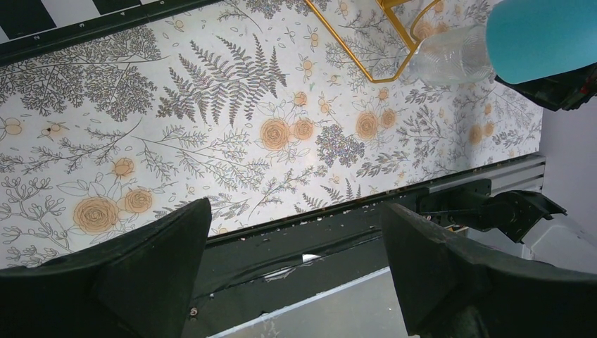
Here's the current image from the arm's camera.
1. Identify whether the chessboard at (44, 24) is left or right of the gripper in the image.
Left, I think.
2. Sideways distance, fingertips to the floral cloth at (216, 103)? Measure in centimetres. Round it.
Should be 9 centimetres to the left.
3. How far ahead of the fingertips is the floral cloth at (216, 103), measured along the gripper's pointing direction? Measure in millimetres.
About 201 millimetres.
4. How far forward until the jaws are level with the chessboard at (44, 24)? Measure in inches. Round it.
7 inches along the approach axis.
